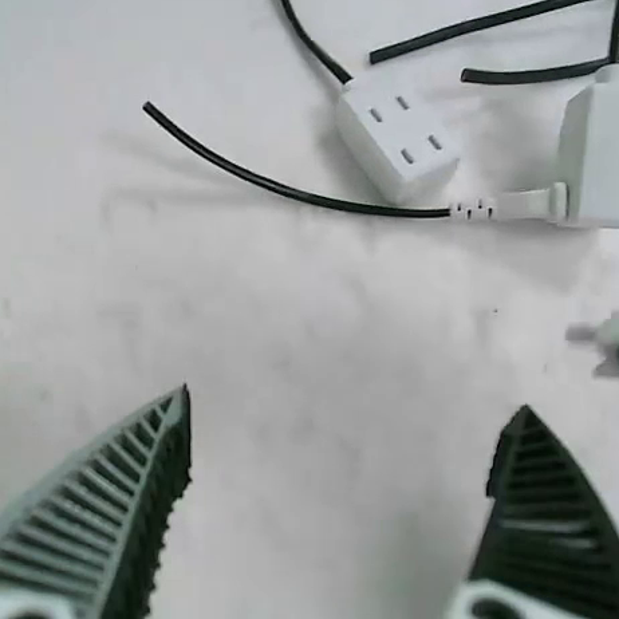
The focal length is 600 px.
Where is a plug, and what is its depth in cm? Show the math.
Location: (399, 142)
Edges: (356, 80), (431, 188)
Size in pixels = sqrt((431 - 356)^2 + (188 - 80)^2) = 131 px
Physical size: about 5.2 cm
Distance = focal length * physical size / size in pixels = 600 * 5.2 / 131 = 23.8 cm
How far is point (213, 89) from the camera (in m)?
0.27
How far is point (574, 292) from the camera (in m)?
0.23
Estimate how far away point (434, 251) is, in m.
0.23
